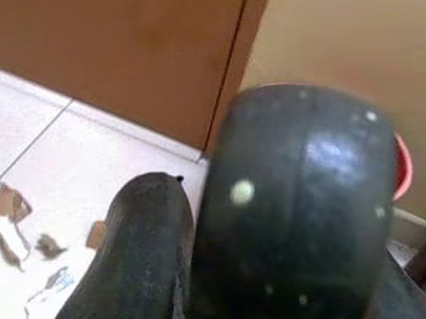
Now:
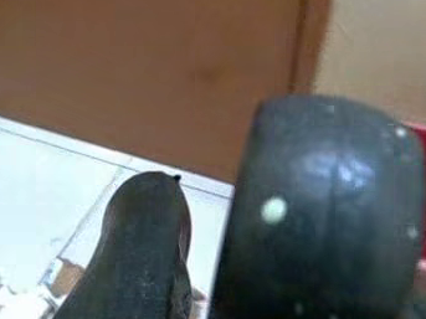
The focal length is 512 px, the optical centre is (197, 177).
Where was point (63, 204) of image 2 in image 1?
[3, 136]
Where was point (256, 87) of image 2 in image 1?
[200, 44]
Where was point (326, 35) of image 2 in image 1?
[267, 3]
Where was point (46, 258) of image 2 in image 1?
out of view
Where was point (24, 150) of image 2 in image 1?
out of view
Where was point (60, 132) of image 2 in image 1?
[3, 69]
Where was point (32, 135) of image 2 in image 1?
out of view
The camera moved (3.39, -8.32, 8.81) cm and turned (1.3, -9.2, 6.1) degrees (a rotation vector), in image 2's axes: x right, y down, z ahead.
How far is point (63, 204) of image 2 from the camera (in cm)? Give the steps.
Same point in image 1: (3, 136)
Lens distortion: small
With the camera's turn undone = (3, 136) rotated by (-1.3, 9.2, -6.1) degrees = (90, 165)
Disparity in y = 165 - 204 = -39 px
Pixels from centre = 165 - 177 = -12 px
Depth = (focal length * move down - pixels from centre * move ahead) / disparity = (512 * (-8.32) - (-12) * 8.81) / (-39) = (-4259.84 - (-105.72)) / (-39) = -4154.12 / (-39) = 106.5 cm
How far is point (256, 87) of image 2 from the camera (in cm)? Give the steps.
Same point in image 1: (200, 44)
Lens distortion: small
With the camera's turn undone = (200, 44) rotated by (-1.3, 9.2, -6.1) degrees = (269, 51)
Disparity in y = 51 - 87 = -36 px
Pixels from centre = 51 - 177 = -126 px
Depth = (focal length * move down - pixels from centre * move ahead) / disparity = (512 * (-8.32) - (-126) * 8.81) / (-36) = (-4259.84 - (-1110.06)) / (-36) = -3149.78 / (-36) = 87.5 cm
